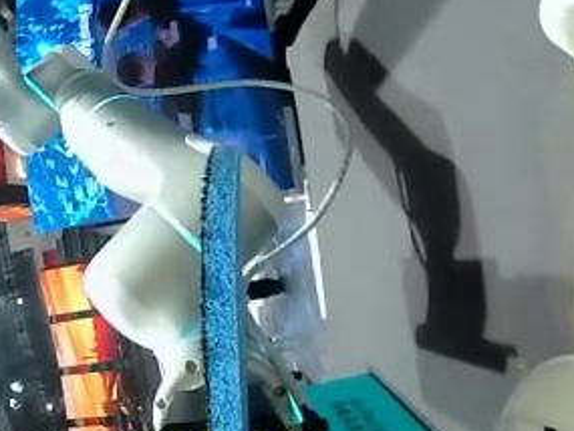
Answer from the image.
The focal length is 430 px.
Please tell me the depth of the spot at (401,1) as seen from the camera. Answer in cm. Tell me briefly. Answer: About 40 cm.
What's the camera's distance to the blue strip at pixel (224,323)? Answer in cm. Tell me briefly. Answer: Roughly 8 cm from the viewpoint.
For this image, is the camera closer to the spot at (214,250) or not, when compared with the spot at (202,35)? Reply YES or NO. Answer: YES.
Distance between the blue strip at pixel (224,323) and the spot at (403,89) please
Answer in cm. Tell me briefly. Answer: Around 41 cm, point to point.
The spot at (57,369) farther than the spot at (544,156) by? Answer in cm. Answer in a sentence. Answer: The spot at (57,369) is 552 cm farther back.
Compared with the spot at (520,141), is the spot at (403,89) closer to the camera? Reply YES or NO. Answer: NO.
